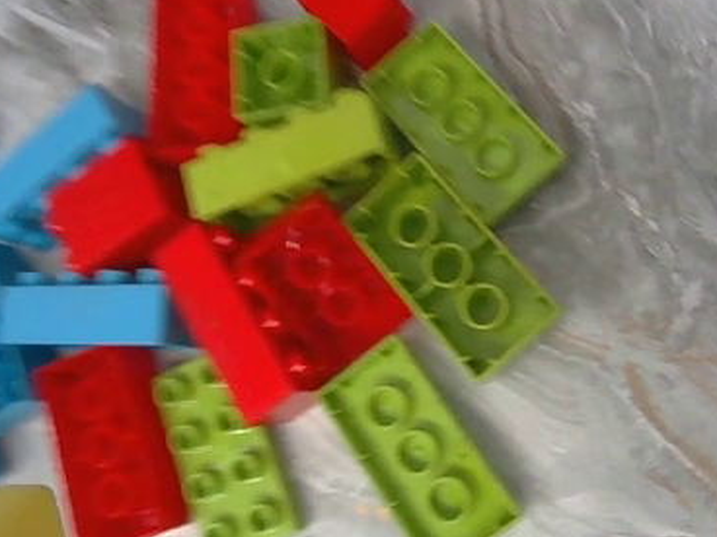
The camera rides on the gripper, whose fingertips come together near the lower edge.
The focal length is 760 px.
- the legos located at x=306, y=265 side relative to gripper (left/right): Left.
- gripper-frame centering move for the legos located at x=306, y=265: Left by 2.5 centimeters, then down by 3.8 centimeters.
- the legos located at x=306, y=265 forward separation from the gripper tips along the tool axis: 13.7 centimeters.
